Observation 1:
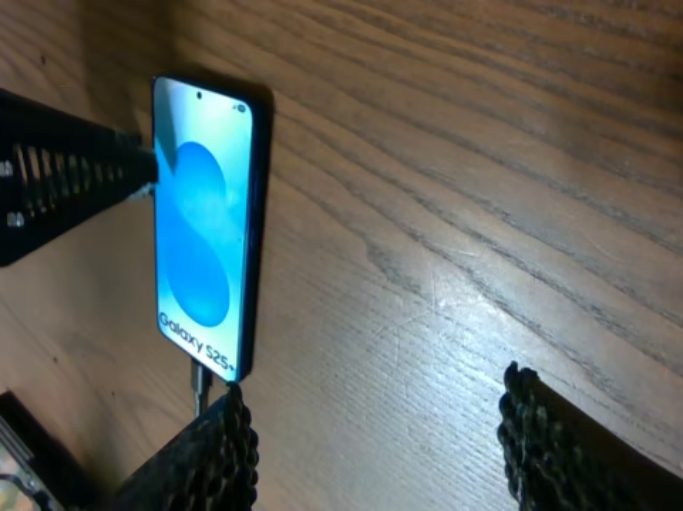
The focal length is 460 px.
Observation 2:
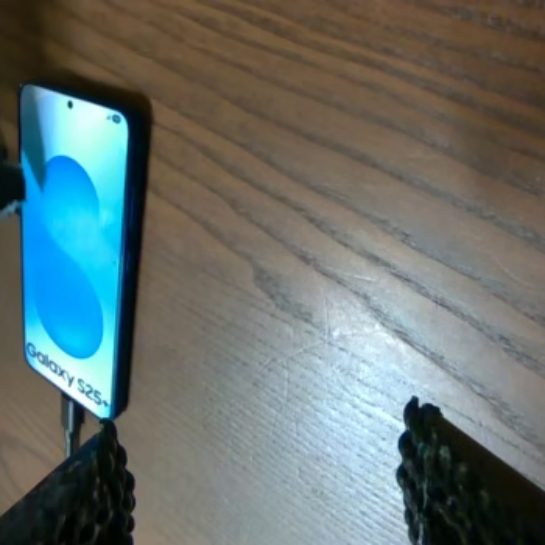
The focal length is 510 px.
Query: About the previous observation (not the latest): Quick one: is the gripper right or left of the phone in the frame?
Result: right
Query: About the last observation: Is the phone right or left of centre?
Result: left
